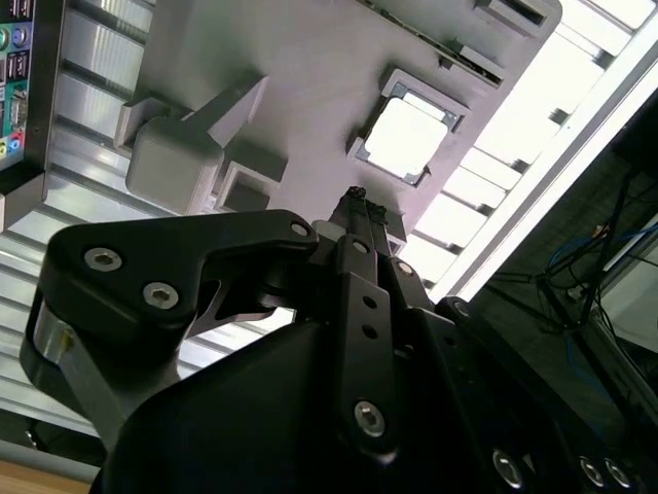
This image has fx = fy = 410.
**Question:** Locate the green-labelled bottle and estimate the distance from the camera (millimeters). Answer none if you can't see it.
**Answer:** none

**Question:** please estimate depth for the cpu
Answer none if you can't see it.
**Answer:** Depth: 262 millimetres.

